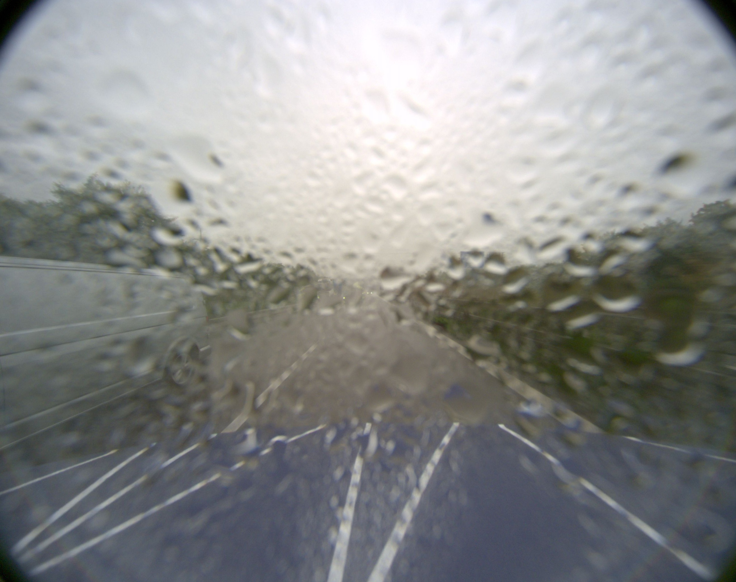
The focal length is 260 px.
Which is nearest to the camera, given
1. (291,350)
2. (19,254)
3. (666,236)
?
(291,350)

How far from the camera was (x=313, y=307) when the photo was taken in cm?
1611

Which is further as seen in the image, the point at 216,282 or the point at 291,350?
the point at 216,282

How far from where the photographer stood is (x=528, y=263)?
5266 centimetres

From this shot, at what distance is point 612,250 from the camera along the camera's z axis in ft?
99.7

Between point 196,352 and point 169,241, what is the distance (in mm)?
27249

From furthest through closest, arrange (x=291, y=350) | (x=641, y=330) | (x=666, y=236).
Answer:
(x=666, y=236), (x=291, y=350), (x=641, y=330)

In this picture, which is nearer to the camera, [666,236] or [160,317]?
[160,317]

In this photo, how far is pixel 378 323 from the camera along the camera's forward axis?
12522 mm

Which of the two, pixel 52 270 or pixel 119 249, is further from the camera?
pixel 119 249

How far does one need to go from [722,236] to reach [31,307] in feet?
129

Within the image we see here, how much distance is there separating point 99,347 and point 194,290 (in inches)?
78.2

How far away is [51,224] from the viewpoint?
52.5 feet

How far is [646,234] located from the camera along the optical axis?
2731 cm

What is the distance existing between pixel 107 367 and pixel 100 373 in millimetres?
96

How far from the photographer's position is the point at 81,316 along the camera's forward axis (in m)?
2.80

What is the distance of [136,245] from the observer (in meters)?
21.0

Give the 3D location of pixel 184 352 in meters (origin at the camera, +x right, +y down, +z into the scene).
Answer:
(-3.01, 0.95, 4.21)

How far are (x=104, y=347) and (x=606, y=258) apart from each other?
42.6 meters

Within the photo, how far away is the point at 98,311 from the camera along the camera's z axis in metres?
3.03

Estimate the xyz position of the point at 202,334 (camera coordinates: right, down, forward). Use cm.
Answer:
(-306, 74, 474)

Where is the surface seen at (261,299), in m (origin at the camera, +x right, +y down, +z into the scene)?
(-16.61, 0.95, 39.78)

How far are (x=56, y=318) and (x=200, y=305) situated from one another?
87.8 inches
